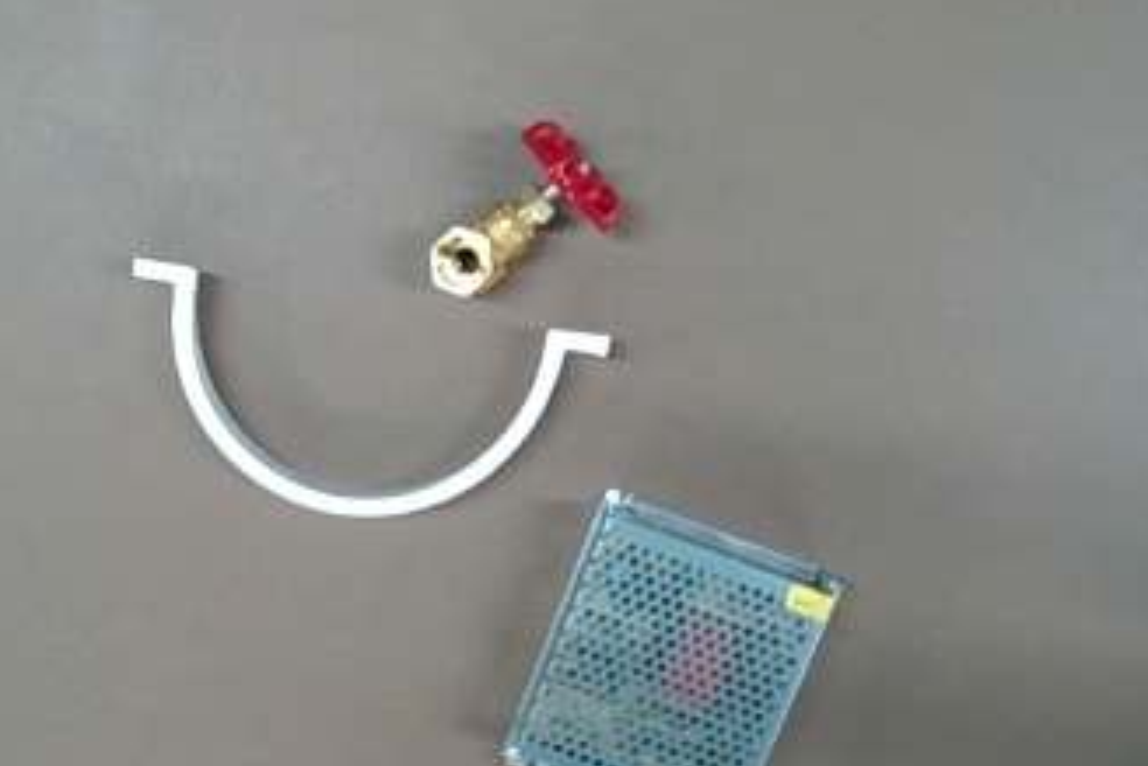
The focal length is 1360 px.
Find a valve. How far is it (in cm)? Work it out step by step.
Pixel: (474, 257)
Edge pixels: (438, 288), (587, 162)
Size in pixels = √((587 - 438)² + (288 - 162)²) = 195 px
Physical size ≈ 7.6 cm
Distance from the camera = focal length · physical size / size in pixels = 1360 · 7.6 / 195 = 53.0 cm
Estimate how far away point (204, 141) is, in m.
0.57
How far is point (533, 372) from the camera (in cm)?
57.7
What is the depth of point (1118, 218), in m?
0.55
